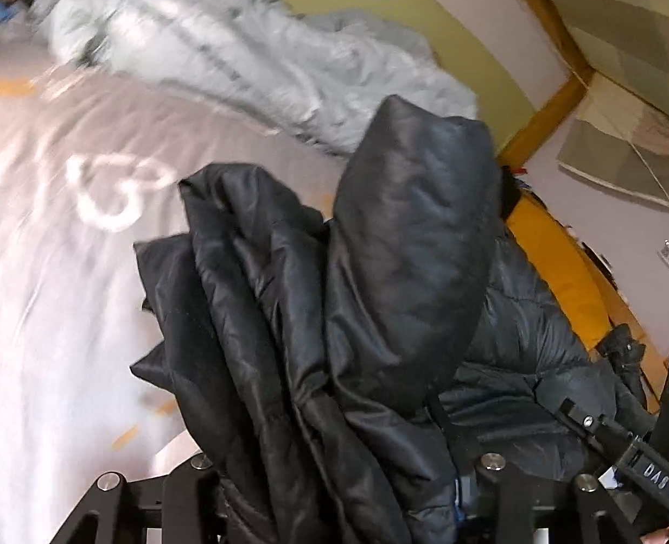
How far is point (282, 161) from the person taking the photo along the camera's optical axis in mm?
505

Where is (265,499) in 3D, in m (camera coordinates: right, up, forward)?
(-0.016, -0.051, 0.062)

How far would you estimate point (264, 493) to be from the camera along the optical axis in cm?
6.3

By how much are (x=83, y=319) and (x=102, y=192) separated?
142mm

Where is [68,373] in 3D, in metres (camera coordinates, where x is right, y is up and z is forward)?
(-0.147, -0.050, 0.134)

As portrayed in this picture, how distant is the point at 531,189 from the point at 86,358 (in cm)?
138.1

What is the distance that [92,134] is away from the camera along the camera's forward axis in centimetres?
28.7

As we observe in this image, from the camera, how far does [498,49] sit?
34.54 inches

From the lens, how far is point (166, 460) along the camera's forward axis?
0.450 feet

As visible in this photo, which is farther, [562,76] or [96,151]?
[562,76]

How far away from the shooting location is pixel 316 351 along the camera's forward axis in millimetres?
75

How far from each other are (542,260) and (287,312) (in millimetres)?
950

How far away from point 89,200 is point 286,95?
0.413m

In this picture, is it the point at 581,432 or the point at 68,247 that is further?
the point at 68,247

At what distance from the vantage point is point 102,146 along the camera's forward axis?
11.30 inches

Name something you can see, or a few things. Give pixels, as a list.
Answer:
- black puffer jacket (373, 301)

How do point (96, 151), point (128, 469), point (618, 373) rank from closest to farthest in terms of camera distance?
point (128, 469)
point (96, 151)
point (618, 373)

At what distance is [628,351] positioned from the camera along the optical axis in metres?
0.563
